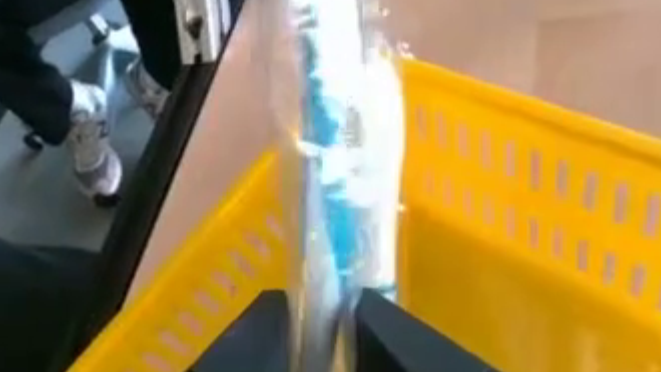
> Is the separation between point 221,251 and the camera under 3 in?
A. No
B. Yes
A. No
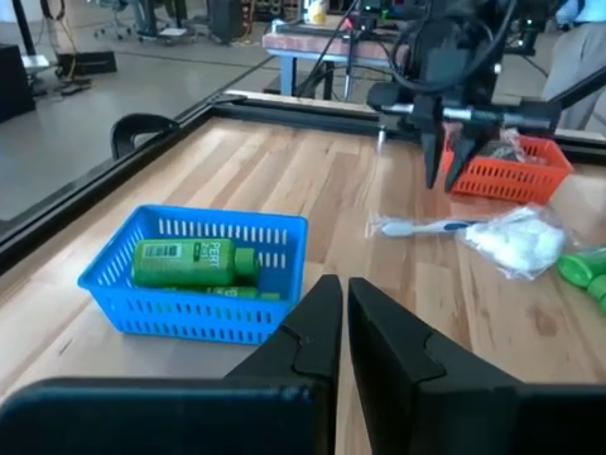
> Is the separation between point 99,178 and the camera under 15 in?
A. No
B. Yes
A. No
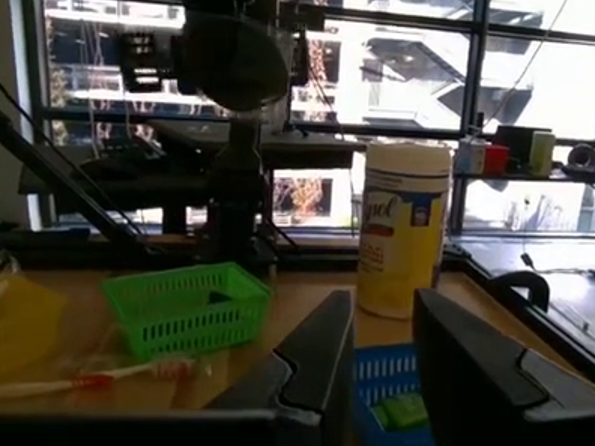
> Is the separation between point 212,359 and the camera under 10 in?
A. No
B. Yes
A. No
